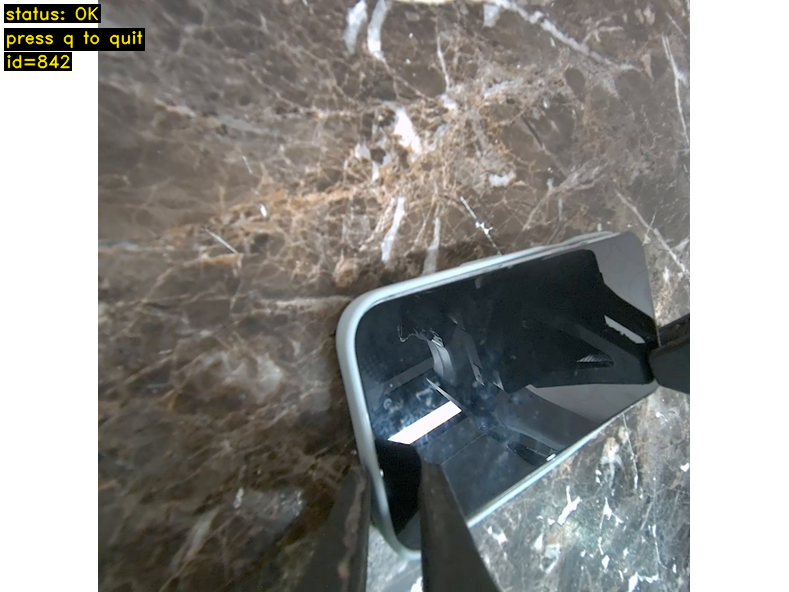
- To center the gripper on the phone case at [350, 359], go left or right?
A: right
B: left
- B: left
